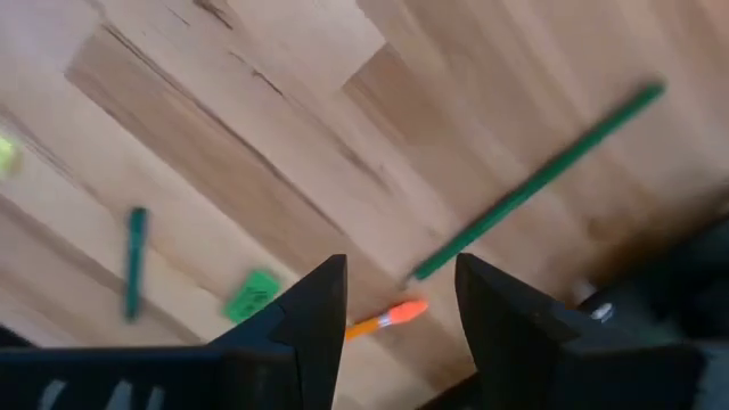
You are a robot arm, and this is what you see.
The Euclidean distance from the gripper fingertips to the green eraser at [254, 296] is 16.4 centimeters.
To line the gripper up with the green pencil at [623, 114], it needs to move 12.0 centimeters right.
The fingertips would draw even with the green pencil at [623, 114] after a forward move of 9.9 centimeters.
To be aimed dead at the green pencil at [623, 114], I should move in my camera view up.
